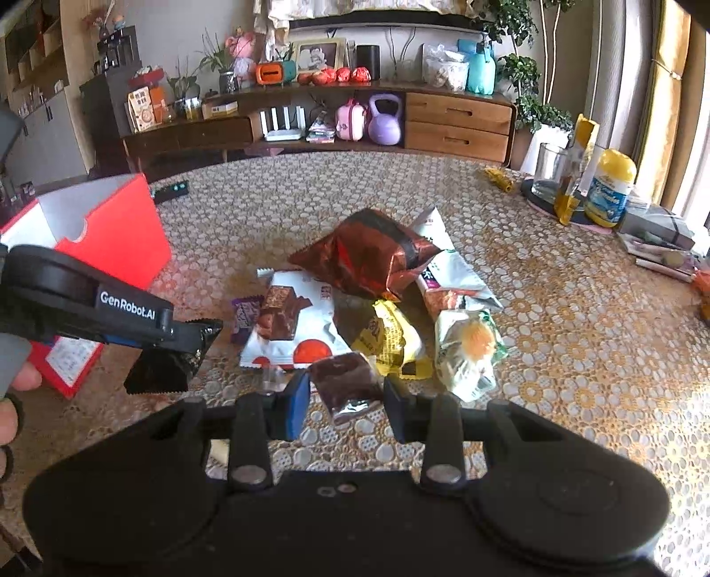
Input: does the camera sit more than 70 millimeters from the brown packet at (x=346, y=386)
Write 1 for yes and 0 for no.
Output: 1
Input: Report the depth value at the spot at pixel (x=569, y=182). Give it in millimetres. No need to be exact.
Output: ~352 millimeters
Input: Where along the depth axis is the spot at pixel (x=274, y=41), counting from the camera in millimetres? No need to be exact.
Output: ~1393 millimeters
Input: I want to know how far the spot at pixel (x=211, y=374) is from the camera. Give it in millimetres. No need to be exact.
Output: ~232 millimeters
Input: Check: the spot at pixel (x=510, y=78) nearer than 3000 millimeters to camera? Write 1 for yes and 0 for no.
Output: 1
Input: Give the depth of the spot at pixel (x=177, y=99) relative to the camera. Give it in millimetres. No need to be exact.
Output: ~1817 millimeters
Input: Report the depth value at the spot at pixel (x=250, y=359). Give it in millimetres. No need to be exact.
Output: ~222 millimeters
